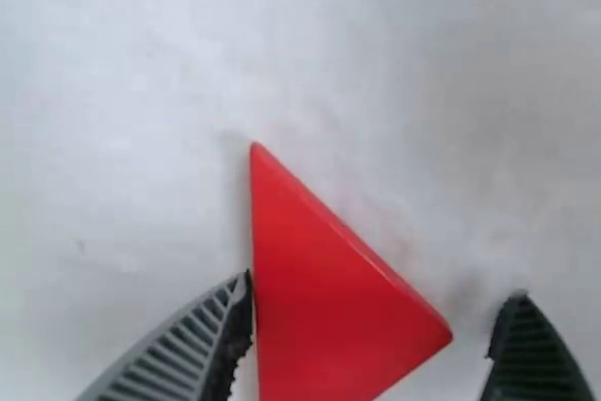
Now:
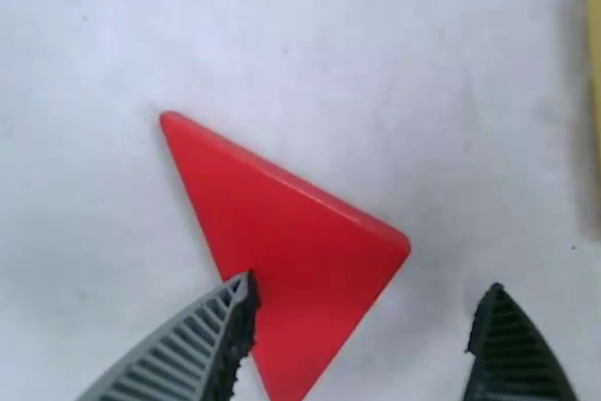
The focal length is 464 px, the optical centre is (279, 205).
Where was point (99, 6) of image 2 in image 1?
out of view
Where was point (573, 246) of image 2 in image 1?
out of view
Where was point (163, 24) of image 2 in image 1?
out of view
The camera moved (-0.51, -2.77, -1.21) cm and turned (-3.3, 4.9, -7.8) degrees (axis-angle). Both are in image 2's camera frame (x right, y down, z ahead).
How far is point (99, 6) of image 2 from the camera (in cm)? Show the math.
Match in image 1: out of view, so can't triangulate
Estimated depth: about 10.2 cm
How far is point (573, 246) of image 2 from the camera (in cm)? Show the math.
Match in image 1: out of view, so can't triangulate
Estimated depth: about 12.1 cm
